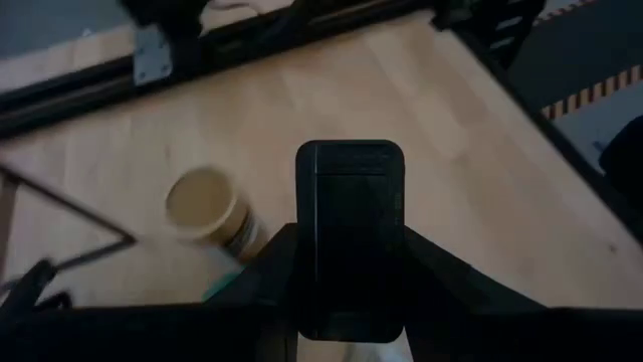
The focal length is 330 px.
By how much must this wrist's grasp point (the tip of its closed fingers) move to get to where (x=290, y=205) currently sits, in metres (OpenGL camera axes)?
(-0.045, -0.004, -0.239)

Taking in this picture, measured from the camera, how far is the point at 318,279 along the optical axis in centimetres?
8.6

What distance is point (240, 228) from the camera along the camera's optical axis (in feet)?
0.82

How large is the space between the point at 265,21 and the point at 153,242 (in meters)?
0.35

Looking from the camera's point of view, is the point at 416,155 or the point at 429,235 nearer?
the point at 429,235

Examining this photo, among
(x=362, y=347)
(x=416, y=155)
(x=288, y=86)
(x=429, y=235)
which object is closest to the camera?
(x=362, y=347)

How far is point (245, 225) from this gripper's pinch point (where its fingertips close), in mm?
162

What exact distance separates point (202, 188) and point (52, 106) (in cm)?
37.1

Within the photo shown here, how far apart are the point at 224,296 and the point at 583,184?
388mm

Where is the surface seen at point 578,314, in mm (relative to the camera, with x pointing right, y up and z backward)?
(29, -15, -37)

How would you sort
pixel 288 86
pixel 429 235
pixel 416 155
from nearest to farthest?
pixel 429 235 < pixel 416 155 < pixel 288 86

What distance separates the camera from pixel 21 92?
1.517 ft

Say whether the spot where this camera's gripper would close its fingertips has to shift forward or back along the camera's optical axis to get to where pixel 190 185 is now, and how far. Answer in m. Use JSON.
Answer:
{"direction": "forward", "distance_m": 0.132}

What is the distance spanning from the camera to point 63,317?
0.115ft

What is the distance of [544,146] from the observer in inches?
13.89

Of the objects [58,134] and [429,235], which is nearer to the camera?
[429,235]

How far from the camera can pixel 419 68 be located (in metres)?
0.43

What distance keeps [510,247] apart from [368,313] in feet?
0.91

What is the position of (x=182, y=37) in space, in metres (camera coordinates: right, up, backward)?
(-0.185, 0.192, -0.424)

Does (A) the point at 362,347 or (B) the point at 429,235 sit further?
(B) the point at 429,235

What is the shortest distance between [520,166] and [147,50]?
516 mm

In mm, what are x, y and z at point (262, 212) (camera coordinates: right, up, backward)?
(-65, -30, -349)

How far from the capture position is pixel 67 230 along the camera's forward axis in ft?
1.19

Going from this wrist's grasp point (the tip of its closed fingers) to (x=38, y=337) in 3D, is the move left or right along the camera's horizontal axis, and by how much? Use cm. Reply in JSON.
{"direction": "left", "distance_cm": 4.2}

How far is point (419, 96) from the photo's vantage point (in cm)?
40.6

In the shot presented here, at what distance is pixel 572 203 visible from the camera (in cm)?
31.9

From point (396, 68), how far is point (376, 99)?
6.0 centimetres
